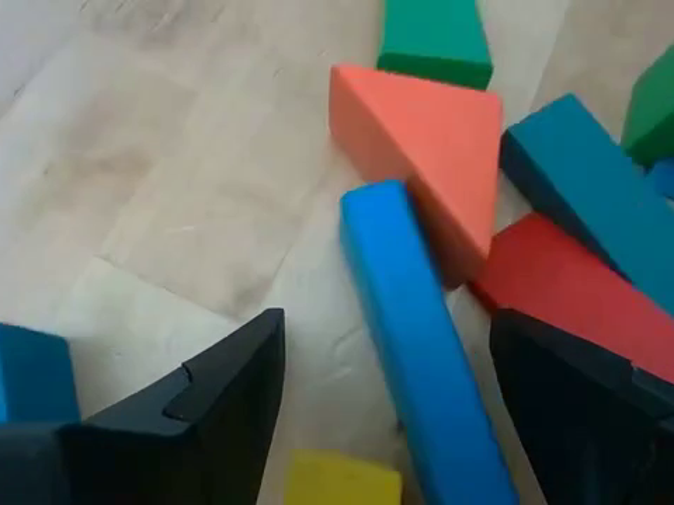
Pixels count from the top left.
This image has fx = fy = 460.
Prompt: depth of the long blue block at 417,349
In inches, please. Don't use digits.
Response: Four inches

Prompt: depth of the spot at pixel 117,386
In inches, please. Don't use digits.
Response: Four inches

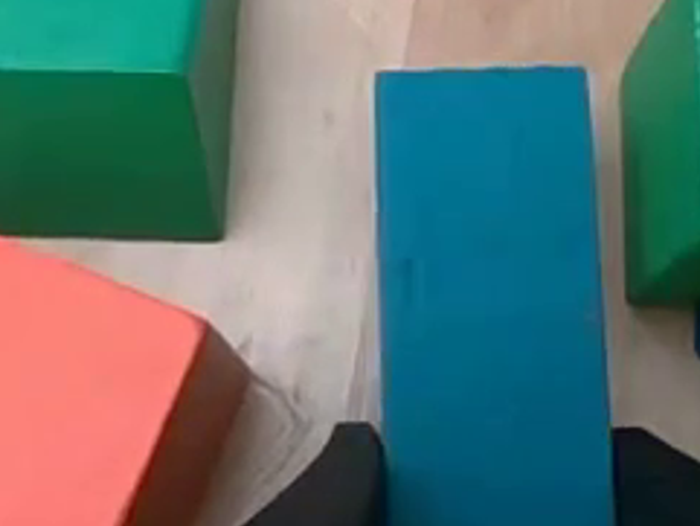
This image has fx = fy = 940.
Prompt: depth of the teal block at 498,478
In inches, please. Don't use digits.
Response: Four inches

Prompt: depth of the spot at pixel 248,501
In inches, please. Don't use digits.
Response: Four inches

